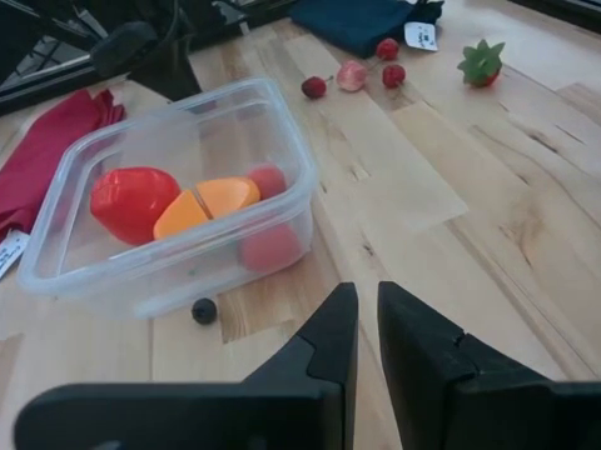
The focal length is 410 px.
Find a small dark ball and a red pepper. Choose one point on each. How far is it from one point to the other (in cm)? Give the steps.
Small dark ball: pixel (203, 311), depth ≈ 24.8 cm
Red pepper: pixel (133, 193), depth ≈ 27.9 cm
Offset in the image plane ≈ 9.5 cm
Depth offset = 27.9 - 24.8 = 3.1 cm
Distance = sqrt(offset in the image plane^2 + depth offset^2) = sqrt(9.5^2 + 3.1^2) = 10.0 cm
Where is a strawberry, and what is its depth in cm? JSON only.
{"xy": [395, 70], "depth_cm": 40.1}
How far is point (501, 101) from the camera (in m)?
0.348
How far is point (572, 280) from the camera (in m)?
0.217
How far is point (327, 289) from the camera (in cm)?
24.9
